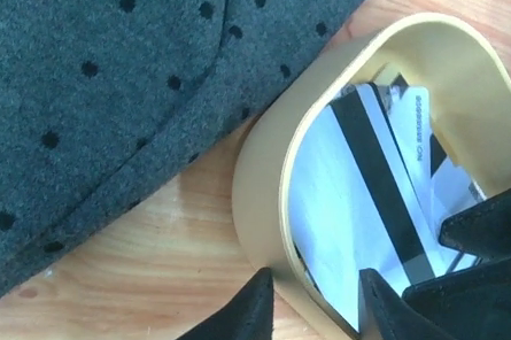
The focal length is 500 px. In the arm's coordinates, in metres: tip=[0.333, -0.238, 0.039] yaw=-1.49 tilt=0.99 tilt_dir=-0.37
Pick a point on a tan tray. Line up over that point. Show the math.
Tan tray: pixel (441, 54)
Where the gripper would land: (298, 273)
Offset right in the image ≈ 0.052 m
Offset up in the image ≈ 0.077 m
Image right, in the arm's axes = (cos(yaw), sin(yaw)) = (cos(-1.49), sin(-1.49)) = (0.081, -0.997)
Image up, in the arm's axes = (-sin(yaw), cos(yaw)) = (0.997, 0.081)
Move = offset right · image right + offset up · image up = 0.052 · (0.081, -0.997) + 0.077 · (0.997, 0.081) = (0.081, -0.046) m
Goal = tip + move = (0.333, -0.238) + (0.081, -0.046) = (0.414, -0.284) m
Length of the move = √(0.081² + (-0.046)²) = 0.093 m
Lined up already (within 0.02 m)? 0.093 ≥ 0.02, so no
